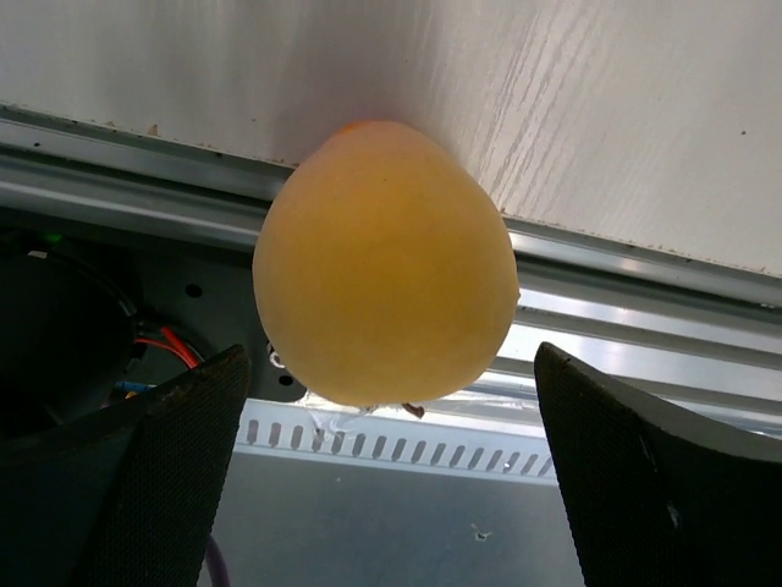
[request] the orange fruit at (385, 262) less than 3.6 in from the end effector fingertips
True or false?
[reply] True.
